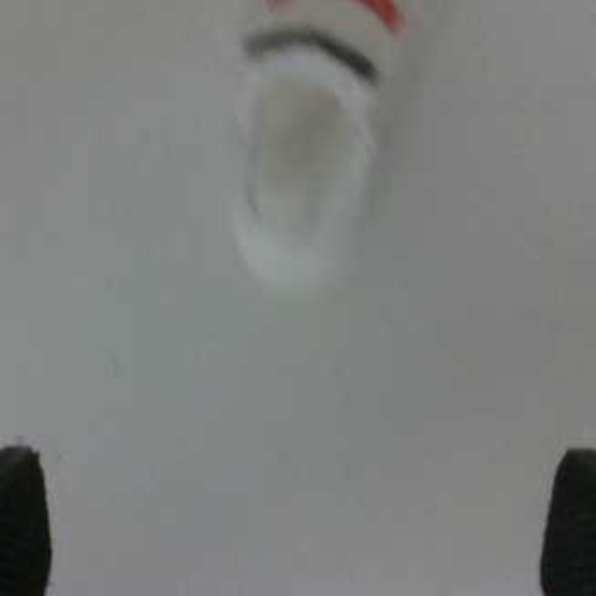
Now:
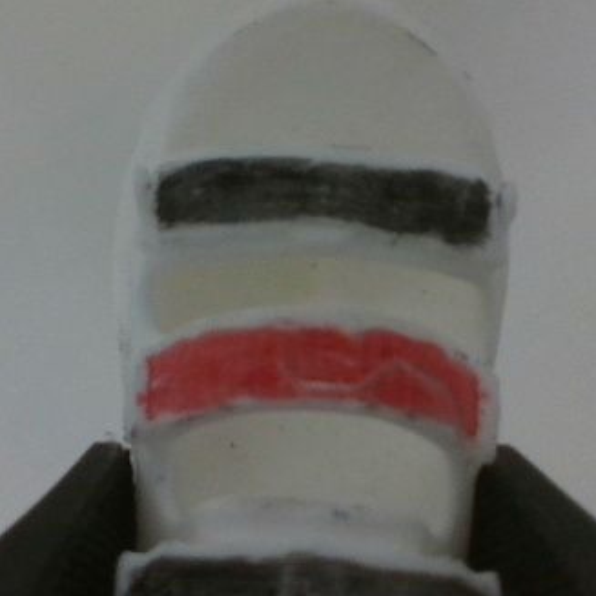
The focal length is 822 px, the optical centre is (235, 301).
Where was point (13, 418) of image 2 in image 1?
out of view
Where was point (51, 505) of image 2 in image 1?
on the gripper
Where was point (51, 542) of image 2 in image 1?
on the gripper
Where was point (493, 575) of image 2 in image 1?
on the gripper
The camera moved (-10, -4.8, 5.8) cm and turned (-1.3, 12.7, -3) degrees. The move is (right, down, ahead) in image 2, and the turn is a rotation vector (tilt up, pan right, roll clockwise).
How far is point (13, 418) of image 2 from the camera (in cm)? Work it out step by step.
In image 1: out of view, so can't triangulate
Estimated depth ~ 22.0 cm
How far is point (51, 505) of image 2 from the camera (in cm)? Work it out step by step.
In image 1: it moves with the camera, so can't triangulate
Estimated depth ~ 9.8 cm
